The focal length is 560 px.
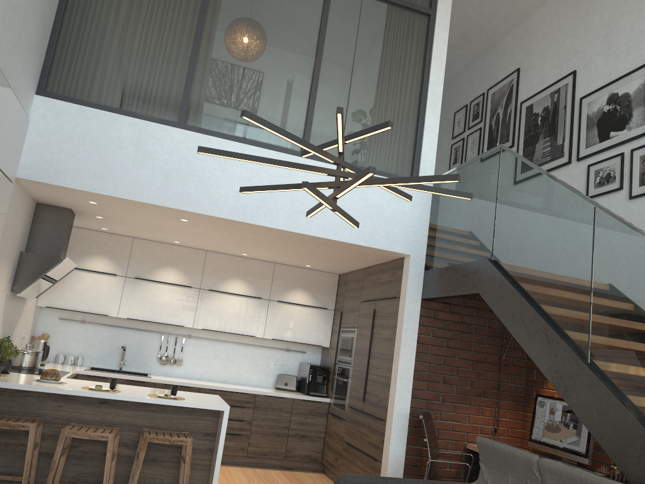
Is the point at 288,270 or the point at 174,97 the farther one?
the point at 288,270

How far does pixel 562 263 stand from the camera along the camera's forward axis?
358cm

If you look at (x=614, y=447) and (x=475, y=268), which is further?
(x=475, y=268)

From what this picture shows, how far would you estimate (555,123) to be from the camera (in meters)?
5.74

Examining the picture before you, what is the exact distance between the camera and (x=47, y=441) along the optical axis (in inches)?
173

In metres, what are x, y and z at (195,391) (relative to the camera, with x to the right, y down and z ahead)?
(-1.43, 1.68, 6.29)

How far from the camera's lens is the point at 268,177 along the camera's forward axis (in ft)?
16.4

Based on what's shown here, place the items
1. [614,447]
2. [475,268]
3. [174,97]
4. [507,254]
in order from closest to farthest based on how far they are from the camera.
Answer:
1. [614,447]
2. [507,254]
3. [475,268]
4. [174,97]

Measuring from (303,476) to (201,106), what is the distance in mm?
4155

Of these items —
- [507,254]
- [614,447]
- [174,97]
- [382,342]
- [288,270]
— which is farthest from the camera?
[288,270]

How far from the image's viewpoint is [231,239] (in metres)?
5.84

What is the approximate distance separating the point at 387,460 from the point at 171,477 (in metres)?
1.86

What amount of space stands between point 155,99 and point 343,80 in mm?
1777

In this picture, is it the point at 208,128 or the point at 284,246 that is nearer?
the point at 208,128

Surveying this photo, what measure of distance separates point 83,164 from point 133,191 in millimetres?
445

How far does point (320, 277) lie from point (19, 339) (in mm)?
3454

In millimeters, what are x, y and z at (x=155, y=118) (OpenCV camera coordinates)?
(-1437, -1058, 4800)

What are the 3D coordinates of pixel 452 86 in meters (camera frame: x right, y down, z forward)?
(1.92, -2.30, 8.23)

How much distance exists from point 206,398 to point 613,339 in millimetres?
3338

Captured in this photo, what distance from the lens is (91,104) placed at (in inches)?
183

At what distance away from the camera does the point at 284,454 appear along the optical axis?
6476 millimetres

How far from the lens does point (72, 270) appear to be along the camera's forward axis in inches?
228

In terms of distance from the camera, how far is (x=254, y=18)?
5.23m
